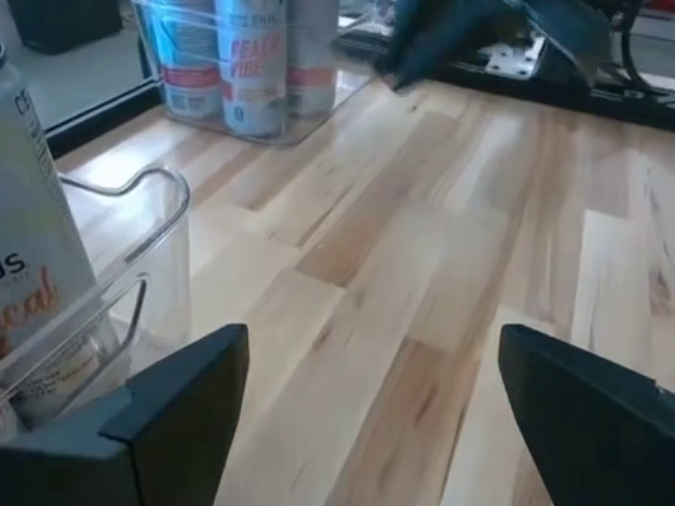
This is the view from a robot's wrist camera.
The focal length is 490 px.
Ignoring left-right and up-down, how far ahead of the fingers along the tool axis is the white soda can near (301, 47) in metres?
0.370 m
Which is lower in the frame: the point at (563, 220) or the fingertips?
the fingertips
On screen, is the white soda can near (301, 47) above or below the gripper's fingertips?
above
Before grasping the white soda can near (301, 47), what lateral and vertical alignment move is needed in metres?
left by 0.043 m; up by 0.089 m
